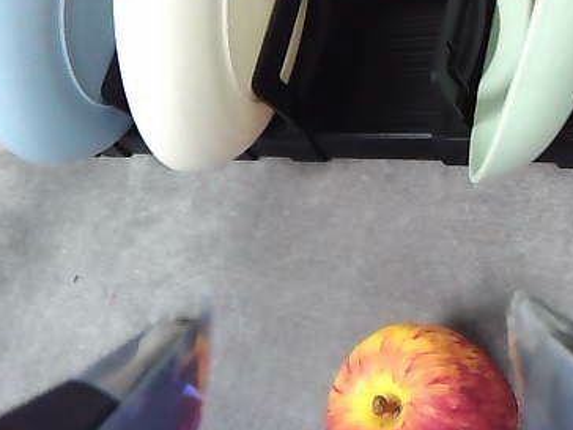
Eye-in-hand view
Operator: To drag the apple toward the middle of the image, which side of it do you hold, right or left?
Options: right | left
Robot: left
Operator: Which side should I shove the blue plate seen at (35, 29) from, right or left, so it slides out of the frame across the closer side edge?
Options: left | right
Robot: right
